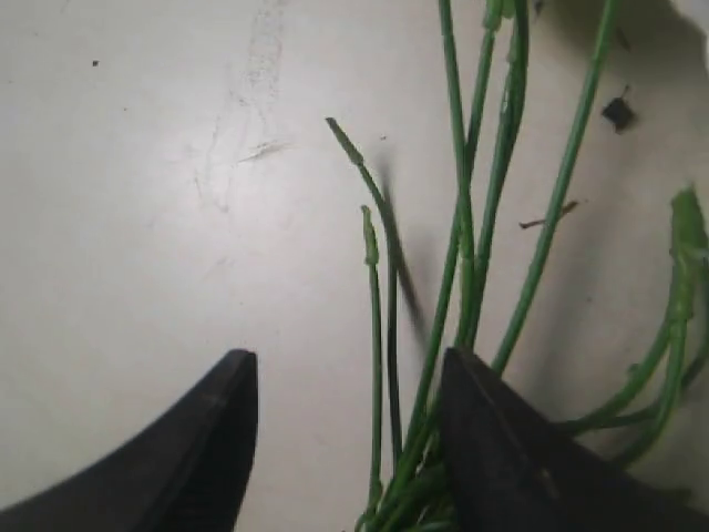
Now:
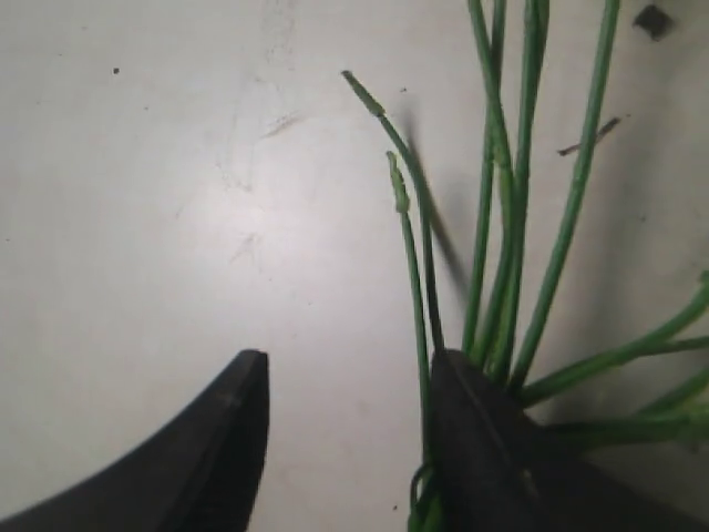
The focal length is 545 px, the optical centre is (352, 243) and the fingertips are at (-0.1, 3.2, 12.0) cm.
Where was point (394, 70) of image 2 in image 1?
[378, 119]
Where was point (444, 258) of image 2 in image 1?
[408, 309]
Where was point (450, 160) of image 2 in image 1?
[420, 216]
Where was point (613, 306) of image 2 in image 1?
[556, 378]
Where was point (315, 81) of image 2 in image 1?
[297, 114]
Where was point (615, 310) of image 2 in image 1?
[558, 382]
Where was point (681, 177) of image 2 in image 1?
[627, 267]
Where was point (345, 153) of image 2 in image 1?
[321, 191]
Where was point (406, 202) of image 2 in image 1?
[375, 255]
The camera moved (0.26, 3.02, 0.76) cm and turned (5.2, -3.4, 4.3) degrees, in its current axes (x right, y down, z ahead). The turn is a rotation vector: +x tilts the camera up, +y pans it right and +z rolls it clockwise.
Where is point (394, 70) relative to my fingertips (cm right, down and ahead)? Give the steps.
Same point in image 1: (378, 119)
Lens distortion: small
With the camera's turn undone = (378, 119) rotated by (-5.2, 3.4, -4.3) degrees = (402, 167)
Shift in y = 167 − 70 = 97 px
Pixels from centre = 167 − 243 = -76 px
Depth = (focal length × move down − pixels from centre × move ahead) ÷ shift = (545 × 3.02 − (-76) × 0.76) ÷ 97 = (1645.9 − (-57.76)) ÷ 97 = 1703.66 ÷ 97 = 17.6 cm
Right of the camera = (x − centre x) × depth ÷ focal length = (394 − 352) × 17.6 ÷ 545 = 1.4 cm
Down from the camera = (y − centre y) × depth ÷ focal length = (70 − 243) × 17.6 ÷ 545 = -5.6 cm
From the fingertips = (right, down, depth) − fingertips = (1.4, -5.6, 17.6) − (-0.1, 3.2, 12.0) = (1.5, -8.8, 5.6) cm
Between the fingers? no
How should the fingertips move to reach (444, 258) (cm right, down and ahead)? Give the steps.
Same point in image 1: (408, 309)
Lens distortion: small
With the camera's turn undone = (408, 309) rotated by (-5.2, 3.4, -4.3) degrees = (449, 355)
Shift in y = 355 − 258 = 97 px
Pixels from centre = 355 − 243 = 112 px
Depth = (focal length × move down − pixels from centre × move ahead) ÷ shift = (545 × 3.02 − 112 × 0.76) ÷ 97 = (1645.9 − 85.12) ÷ 97 = 1560.78 ÷ 97 = 16.1 cm
Right of the camera = (x − centre x) × depth ÷ focal length = (444 − 352) × 16.1 ÷ 545 = 2.7 cm
Down from the camera = (y − centre y) × depth ÷ focal length = (258 − 243) × 16.1 ÷ 545 = 0.4 cm
From the fingertips = (right, down, depth) − fingertips = (2.7, 0.4, 16.1) − (-0.1, 3.2, 12.0) = (2.8, -2.8, 4.1) cm
Between the fingers? no
